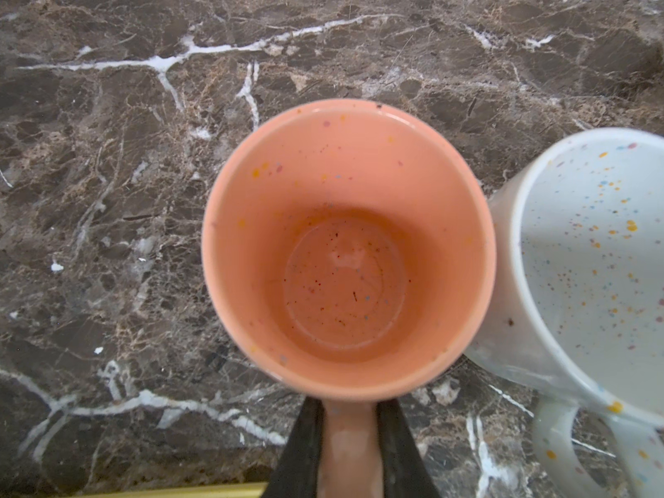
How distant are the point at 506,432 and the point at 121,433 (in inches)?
8.39

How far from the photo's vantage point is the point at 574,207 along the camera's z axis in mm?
129

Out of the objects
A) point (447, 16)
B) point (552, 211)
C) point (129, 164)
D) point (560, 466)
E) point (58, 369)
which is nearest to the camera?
point (560, 466)

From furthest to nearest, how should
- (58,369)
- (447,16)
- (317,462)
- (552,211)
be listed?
1. (447,16)
2. (58,369)
3. (552,211)
4. (317,462)

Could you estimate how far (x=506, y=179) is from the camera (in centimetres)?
19.1

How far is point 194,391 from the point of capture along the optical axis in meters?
0.163

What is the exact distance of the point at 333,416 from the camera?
7.9cm

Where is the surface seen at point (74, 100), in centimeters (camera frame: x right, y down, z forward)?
(-18.2, -9.9, 21.1)

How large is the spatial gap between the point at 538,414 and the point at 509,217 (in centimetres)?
9.1

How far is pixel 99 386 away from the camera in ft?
0.542

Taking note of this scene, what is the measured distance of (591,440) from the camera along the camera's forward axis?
0.495 feet

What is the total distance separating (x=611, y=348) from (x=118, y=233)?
0.276 m

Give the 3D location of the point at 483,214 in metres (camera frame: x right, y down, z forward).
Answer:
(0.047, -0.010, 0.083)

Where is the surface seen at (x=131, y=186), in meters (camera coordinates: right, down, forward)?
(-0.132, -0.039, 0.194)

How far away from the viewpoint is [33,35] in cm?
22.6

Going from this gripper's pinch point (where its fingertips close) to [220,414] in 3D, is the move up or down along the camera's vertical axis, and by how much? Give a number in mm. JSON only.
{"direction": "down", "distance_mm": 36}

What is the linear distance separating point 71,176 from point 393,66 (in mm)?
240

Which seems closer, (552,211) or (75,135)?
(552,211)

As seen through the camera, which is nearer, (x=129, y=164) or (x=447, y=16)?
(x=129, y=164)

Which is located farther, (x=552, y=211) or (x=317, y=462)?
(x=552, y=211)

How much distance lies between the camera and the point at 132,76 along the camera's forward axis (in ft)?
0.708

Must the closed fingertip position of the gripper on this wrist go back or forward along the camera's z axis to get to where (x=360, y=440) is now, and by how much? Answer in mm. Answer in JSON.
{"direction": "back", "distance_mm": 17}

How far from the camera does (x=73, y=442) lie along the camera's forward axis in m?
0.159

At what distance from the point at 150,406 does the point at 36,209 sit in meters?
0.140

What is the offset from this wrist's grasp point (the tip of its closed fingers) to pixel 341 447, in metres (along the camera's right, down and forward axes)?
(-0.003, 0.001, -0.018)

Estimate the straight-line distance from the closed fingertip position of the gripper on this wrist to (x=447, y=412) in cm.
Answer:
9.5

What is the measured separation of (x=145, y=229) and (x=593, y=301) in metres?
0.266
